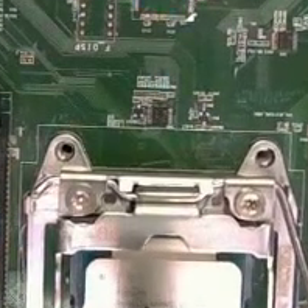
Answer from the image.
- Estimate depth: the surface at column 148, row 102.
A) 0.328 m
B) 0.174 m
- B) 0.174 m
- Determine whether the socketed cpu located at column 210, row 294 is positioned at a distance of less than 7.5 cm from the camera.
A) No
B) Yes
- A) No
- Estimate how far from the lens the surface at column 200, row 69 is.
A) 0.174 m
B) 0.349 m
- A) 0.174 m
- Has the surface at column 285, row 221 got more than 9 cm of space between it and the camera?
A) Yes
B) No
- A) Yes
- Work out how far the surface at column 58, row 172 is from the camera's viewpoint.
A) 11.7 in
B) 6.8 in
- B) 6.8 in
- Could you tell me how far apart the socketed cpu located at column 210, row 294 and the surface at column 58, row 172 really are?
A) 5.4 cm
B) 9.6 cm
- A) 5.4 cm
